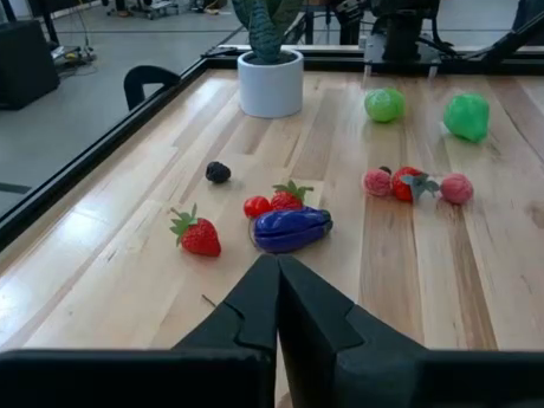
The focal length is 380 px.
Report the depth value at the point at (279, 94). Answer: 0.527 m
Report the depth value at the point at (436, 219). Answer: 0.347 m
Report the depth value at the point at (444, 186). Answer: 0.368 m
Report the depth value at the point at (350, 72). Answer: 0.708 m
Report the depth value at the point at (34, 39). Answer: 3.158 m
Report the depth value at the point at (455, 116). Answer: 0.468 m
